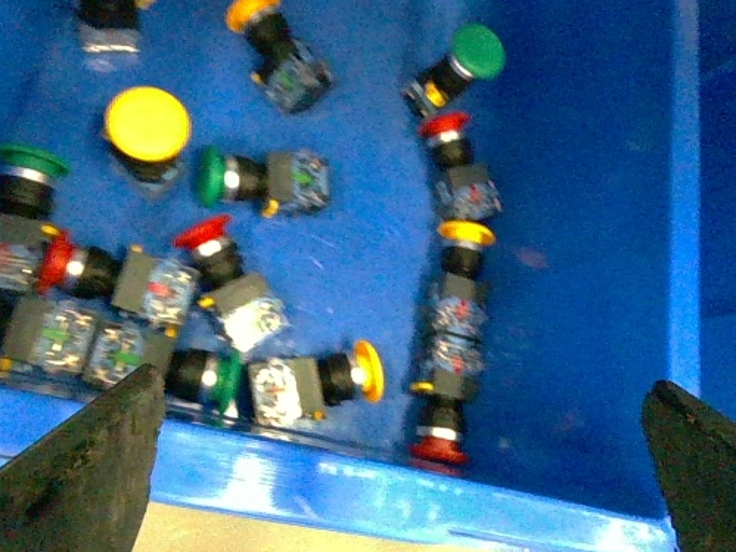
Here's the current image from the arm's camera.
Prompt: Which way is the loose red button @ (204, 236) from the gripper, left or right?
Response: Left.

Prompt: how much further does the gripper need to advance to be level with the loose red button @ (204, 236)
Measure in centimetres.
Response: 19.5 centimeters.

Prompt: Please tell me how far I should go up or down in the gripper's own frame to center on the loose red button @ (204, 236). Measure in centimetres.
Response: Down by 7.2 centimeters.

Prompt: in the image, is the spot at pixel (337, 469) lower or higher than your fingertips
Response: Lower.

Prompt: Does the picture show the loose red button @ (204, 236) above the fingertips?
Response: Yes.

